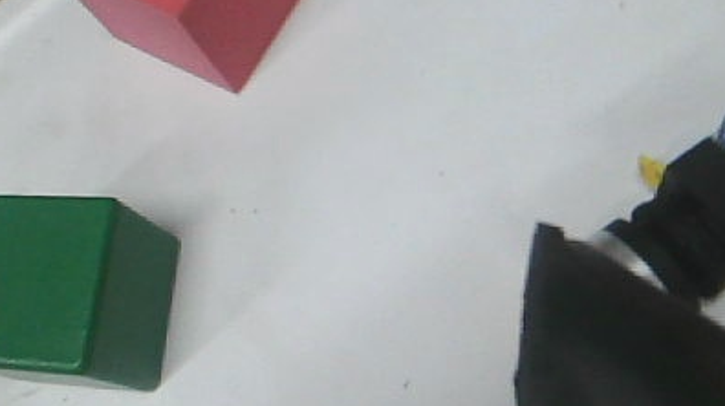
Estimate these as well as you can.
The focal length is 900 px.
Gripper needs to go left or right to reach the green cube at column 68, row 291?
left
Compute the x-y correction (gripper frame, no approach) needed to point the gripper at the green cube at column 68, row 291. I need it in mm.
45 to the left, then 61 down
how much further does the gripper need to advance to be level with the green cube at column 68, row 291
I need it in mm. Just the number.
111
